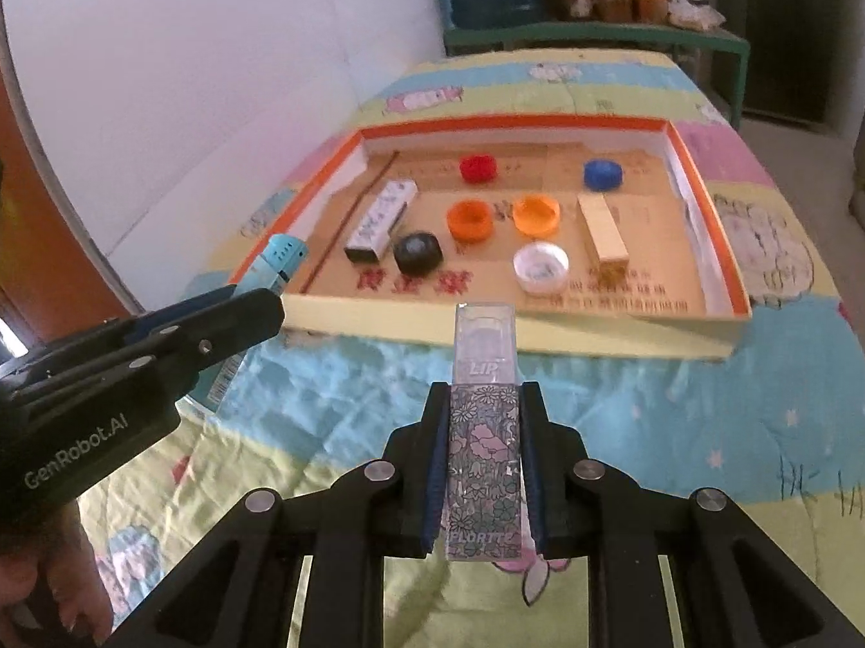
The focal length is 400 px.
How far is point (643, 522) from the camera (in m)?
0.061
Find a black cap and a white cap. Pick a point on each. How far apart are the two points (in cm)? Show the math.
Black cap: pixel (418, 252), depth ≈ 24.1 cm
White cap: pixel (542, 269), depth ≈ 22.4 cm
Offset across the image ≈ 7.5 cm
Depth offset = 24.1 - 22.4 = 1.7 cm
Straight-line distance = √(offset across the image² + depth offset²) = √(7.5² + 1.7²) = 7.7 cm
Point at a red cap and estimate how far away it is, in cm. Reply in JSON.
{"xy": [479, 168], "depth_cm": 30.5}
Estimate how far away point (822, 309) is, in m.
0.183
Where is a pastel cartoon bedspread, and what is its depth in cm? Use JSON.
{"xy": [719, 417], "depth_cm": 15.5}
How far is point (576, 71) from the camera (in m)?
0.528
